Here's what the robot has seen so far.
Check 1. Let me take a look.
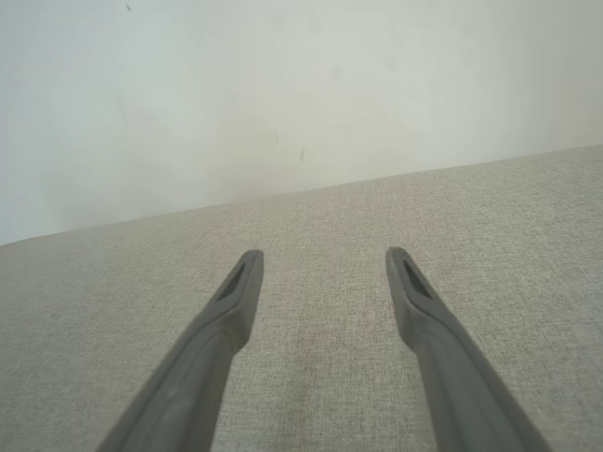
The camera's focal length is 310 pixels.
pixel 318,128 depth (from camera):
49 centimeters
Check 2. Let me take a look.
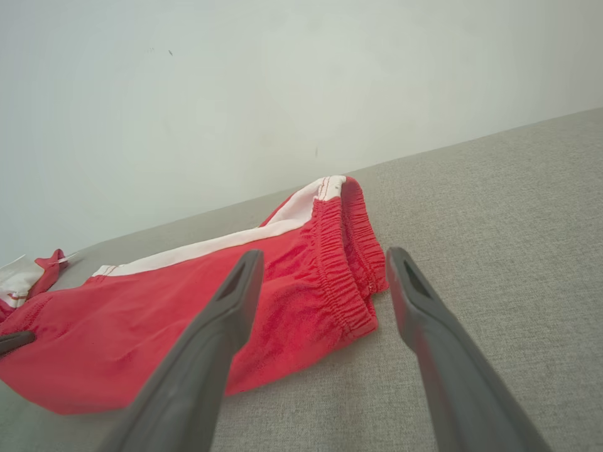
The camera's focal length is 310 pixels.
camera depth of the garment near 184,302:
27 centimeters
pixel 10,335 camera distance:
28 centimeters
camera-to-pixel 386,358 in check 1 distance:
14 centimeters
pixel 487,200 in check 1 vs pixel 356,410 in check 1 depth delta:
12 centimeters
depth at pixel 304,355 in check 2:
19 centimeters
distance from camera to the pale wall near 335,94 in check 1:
47 centimeters
